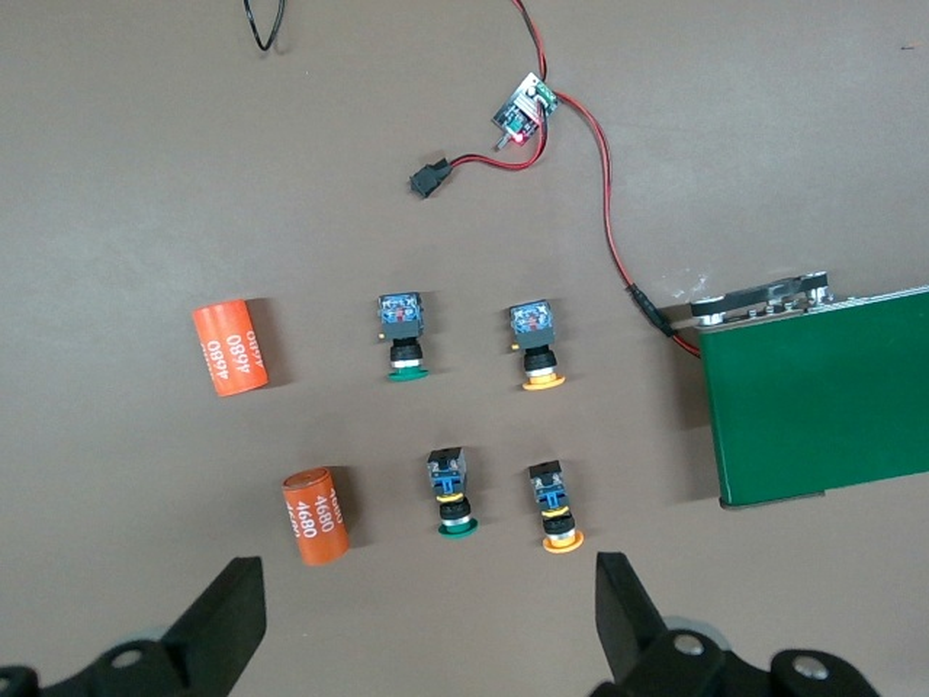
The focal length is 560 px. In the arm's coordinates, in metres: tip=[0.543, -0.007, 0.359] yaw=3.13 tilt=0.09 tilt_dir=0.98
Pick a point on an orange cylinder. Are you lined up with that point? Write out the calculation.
Orange cylinder: at (224, 323)
Where the gripper would land: (477, 356)
Offset right in the image ≈ -0.221 m
Offset up in the image ≈ 0.040 m
Image right, in the arm's axes = (cos(yaw), sin(yaw)) = (cos(3.13), sin(3.13)) = (-1.000, 0.012)
Image up, in the arm's axes = (-sin(yaw), cos(yaw)) = (-0.012, -1.000)
Move = offset right × image right + offset up × image up = -0.221 × (-1.000, 0.012) + 0.040 × (-0.012, -1.000) = (0.221, -0.043) m
New position = tip + move = (0.543, -0.007) + (0.221, -0.043) = (0.764, -0.050) m
Length of the move = √(0.221² + (-0.043)²) = 0.225 m
Lined up (within 0.02 m)? 0.225 ≥ 0.02, so no
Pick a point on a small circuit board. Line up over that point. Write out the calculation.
Small circuit board: at (533, 100)
Where the gripper would land: (477, 356)
Offset right in the image ≈ 0.052 m
Offset up in the image ≈ 0.224 m
Image right, in the arm's axes = (cos(yaw), sin(yaw)) = (cos(3.13), sin(3.13)) = (-1.000, 0.012)
Image up, in the arm's axes = (-sin(yaw), cos(yaw)) = (-0.012, -1.000)
Move = offset right × image right + offset up × image up = 0.052 × (-1.000, 0.012) + 0.224 × (-0.012, -1.000) = (-0.055, -0.223) m
New position = tip + move = (0.543, -0.007) + (-0.055, -0.223) = (0.488, -0.230) m
Length of the move = √((-0.055)² + (-0.223)²) = 0.230 m
Lined up before the move (within 0.02 m)? 0.230 ≥ 0.02, so no
